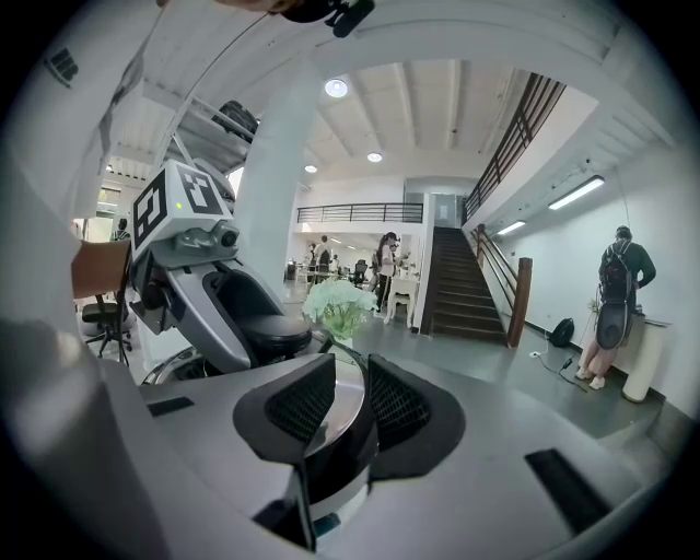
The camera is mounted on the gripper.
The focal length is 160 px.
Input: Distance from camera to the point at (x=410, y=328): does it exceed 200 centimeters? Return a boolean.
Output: true
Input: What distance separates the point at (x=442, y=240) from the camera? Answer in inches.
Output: about 188.2 inches
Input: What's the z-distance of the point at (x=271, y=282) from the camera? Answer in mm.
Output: about 876 millimeters
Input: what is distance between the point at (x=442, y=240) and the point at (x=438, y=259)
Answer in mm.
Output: about 3179 millimeters
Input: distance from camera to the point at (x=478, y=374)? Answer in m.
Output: about 1.250 meters
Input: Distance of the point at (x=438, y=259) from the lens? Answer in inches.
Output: about 86.0 inches
